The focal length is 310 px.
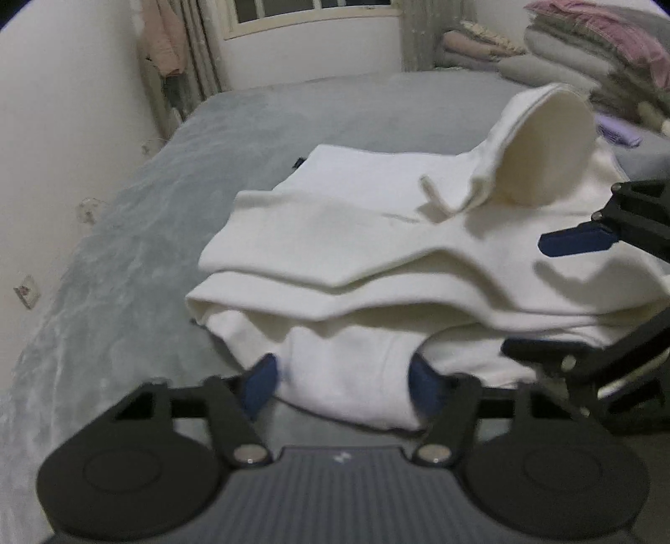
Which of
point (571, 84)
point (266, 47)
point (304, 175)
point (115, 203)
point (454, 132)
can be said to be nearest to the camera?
point (304, 175)

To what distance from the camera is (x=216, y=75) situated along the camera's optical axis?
1.753m

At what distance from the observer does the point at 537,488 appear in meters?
0.044

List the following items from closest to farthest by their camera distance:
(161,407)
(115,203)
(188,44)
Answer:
(161,407), (115,203), (188,44)

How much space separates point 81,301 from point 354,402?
270mm

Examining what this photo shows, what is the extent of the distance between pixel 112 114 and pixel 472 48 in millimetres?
2314

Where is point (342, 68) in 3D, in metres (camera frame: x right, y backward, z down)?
(0.011, -2.025, -1.737)

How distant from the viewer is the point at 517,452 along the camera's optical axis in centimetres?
5.4

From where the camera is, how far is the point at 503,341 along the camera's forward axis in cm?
14.3

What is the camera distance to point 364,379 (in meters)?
0.134

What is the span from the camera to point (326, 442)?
134mm

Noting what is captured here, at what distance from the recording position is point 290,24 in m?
1.713

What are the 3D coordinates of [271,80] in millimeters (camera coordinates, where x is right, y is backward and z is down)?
(-532, -1969, -1597)

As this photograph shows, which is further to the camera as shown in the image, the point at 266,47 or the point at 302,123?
the point at 266,47

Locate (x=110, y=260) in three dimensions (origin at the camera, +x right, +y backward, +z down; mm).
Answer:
(-245, -265, -30)

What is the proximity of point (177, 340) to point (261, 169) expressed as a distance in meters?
0.277

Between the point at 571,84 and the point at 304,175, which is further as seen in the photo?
the point at 571,84

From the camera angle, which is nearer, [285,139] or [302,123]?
[285,139]

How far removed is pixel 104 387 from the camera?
150mm

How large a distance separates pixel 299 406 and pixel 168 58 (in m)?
2.201

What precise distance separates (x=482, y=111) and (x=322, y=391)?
0.683m

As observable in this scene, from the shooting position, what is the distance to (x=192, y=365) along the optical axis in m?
0.165

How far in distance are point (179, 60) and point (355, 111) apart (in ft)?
5.645
